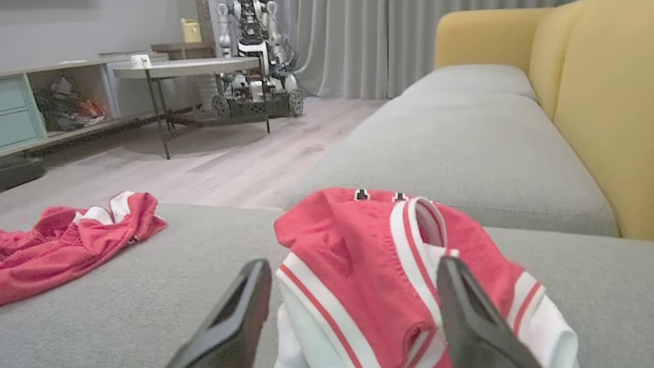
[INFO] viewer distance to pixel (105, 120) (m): 2.48
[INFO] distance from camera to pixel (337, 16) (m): 3.61
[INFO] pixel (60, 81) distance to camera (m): 2.45
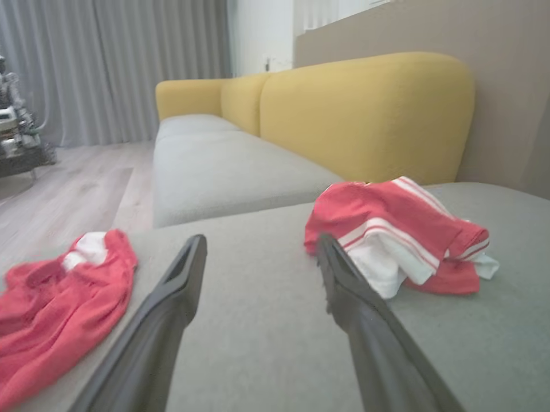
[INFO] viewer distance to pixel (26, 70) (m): 2.64
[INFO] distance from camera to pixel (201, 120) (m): 1.97
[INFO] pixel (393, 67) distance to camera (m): 0.71
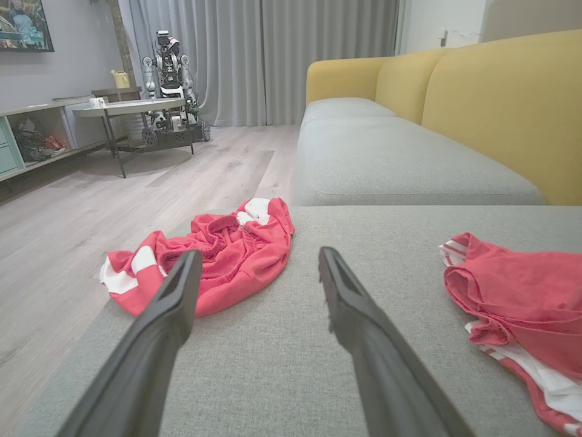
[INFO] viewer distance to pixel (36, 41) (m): 1.88
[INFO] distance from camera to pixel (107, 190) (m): 1.72
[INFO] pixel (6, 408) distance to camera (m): 0.58
